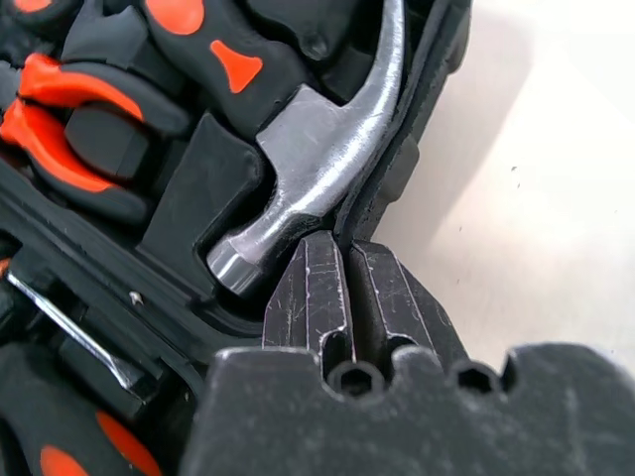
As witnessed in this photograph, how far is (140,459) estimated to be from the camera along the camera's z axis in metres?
0.123

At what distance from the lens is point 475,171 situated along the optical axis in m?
0.137

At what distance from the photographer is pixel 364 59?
11.9cm

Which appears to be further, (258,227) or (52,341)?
(52,341)

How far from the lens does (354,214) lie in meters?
0.100

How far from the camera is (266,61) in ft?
0.398

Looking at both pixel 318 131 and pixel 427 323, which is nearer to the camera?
pixel 427 323

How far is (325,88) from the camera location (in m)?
0.121

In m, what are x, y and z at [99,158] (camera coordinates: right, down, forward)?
(-0.082, -0.029, 0.150)

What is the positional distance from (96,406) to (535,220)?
0.159 m

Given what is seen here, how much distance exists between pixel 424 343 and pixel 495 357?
7.3 centimetres

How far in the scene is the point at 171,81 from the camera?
0.462ft

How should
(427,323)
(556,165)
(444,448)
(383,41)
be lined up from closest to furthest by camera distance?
1. (444,448)
2. (427,323)
3. (383,41)
4. (556,165)

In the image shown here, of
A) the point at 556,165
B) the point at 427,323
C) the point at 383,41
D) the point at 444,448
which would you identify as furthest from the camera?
the point at 556,165

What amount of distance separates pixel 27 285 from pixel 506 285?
16.8 cm

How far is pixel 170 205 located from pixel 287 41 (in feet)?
0.210

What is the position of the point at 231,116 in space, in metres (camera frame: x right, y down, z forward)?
(-0.026, -0.037, 0.126)

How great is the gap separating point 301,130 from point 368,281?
2.32 inches

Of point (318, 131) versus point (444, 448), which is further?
point (318, 131)

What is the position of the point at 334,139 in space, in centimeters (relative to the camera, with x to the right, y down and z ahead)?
(0.6, -2.6, 11.0)

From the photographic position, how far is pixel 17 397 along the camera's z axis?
0.137 meters

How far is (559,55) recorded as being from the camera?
13.9 cm

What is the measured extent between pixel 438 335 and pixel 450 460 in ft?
0.085
